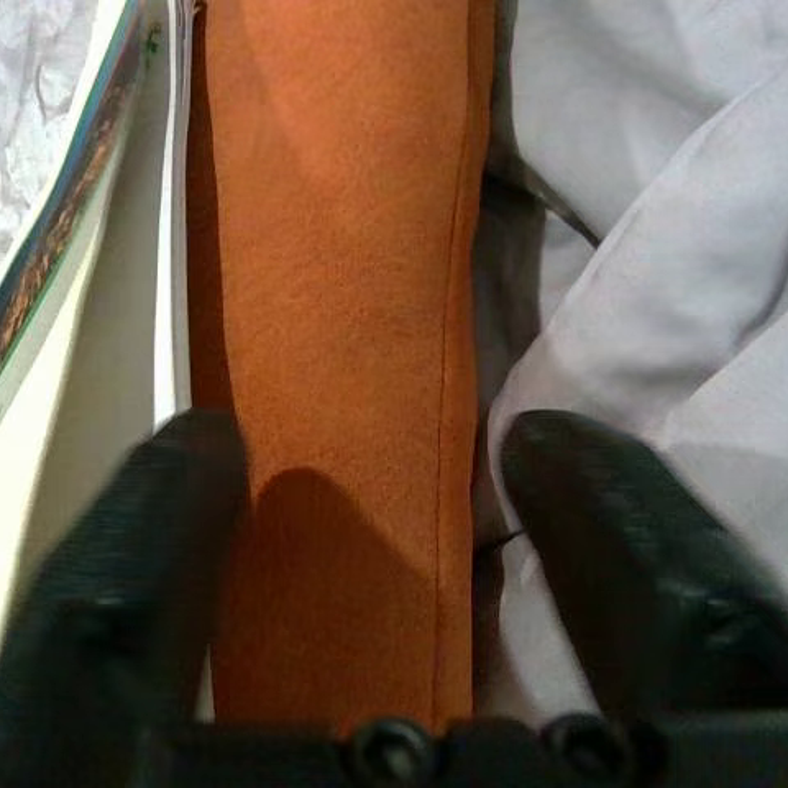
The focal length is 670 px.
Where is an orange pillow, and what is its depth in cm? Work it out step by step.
Pixel: (340, 115)
Edges: (193, 356), (474, 365)
Span in the image = √((474 − 193)² + (365 − 356)²) = 281 px
Actual span ≈ 6.1 cm
Distance from the camera = focal length × actual span ÷ span in the image = 670 × 6.1 ÷ 281 = 14.5 cm
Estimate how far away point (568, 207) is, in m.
0.20
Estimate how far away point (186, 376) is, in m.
0.12
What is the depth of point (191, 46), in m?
0.19
